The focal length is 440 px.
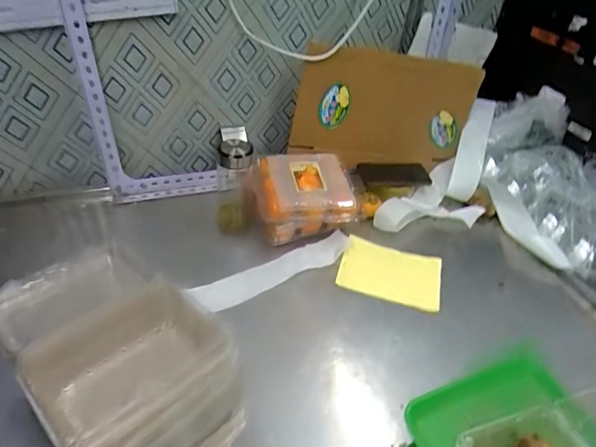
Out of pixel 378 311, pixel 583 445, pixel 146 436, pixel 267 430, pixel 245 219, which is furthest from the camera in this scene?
pixel 245 219

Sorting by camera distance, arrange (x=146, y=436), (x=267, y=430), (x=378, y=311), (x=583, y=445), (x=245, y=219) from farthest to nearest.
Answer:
(x=245, y=219) → (x=378, y=311) → (x=267, y=430) → (x=583, y=445) → (x=146, y=436)

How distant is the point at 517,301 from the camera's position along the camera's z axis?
0.84 metres

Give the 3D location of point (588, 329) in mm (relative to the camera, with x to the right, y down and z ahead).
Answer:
(511, 186, 781)

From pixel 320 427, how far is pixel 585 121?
3.072ft

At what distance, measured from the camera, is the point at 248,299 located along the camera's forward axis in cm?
76.5

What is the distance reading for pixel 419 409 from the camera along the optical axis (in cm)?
52.6

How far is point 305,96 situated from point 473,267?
0.50 m

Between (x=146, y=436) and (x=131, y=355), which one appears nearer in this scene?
(x=146, y=436)

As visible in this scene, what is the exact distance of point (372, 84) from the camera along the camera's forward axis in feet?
3.26

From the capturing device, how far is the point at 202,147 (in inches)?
39.93

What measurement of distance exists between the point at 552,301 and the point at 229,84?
77.5 centimetres

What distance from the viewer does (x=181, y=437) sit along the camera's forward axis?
1.481 ft

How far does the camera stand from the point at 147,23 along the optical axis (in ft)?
2.60

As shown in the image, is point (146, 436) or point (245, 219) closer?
point (146, 436)

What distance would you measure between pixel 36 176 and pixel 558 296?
3.418 ft

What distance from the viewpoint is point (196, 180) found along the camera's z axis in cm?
98.0

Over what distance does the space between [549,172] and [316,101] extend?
1.854 feet

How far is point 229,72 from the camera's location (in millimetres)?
931

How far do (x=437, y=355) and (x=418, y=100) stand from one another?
598mm

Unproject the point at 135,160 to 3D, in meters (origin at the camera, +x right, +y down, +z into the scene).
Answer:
(-0.346, -0.135, 0.941)

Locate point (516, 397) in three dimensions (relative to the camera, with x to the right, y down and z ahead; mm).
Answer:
(272, 217, 554)

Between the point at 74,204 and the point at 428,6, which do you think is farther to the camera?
the point at 428,6
